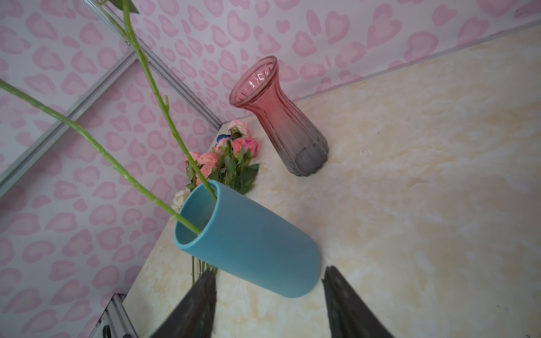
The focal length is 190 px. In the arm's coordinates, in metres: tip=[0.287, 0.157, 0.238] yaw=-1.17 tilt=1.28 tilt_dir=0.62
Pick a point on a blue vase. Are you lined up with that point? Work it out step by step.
Blue vase: at (248, 243)
Spot straight below the gripper: (376, 322)
Offset right in the image ~ -0.070 m
Offset up in the image ~ 0.056 m
Image right, in the arm's axes = (cos(yaw), sin(yaw)) = (cos(-1.17), sin(-1.17)) = (0.390, -0.921)
Image up, in the arm's axes = (-sin(yaw), cos(yaw)) = (0.921, 0.390)
Move = offset right * image right + offset up * image up = -0.070 * (0.390, -0.921) + 0.056 * (0.921, 0.390) = (0.024, 0.086) m
Target = tip + move = (0.287, 0.157) + (0.024, 0.086) = (0.311, 0.243) m
Length of the move = sqrt(0.024**2 + 0.086**2) = 0.089 m
Lined up (within 0.02 m)? 0.089 >= 0.02, so no
